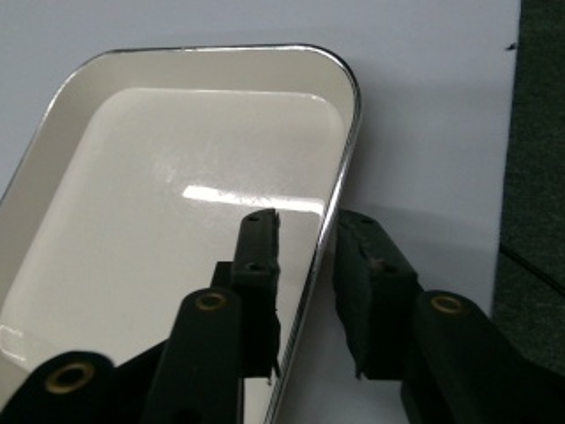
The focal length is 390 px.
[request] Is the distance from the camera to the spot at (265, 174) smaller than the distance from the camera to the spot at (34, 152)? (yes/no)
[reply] Yes.
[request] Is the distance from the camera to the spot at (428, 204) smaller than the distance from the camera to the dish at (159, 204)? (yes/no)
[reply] Yes.
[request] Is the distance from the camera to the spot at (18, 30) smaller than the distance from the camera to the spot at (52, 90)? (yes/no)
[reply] No.
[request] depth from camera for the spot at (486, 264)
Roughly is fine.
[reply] 114mm.
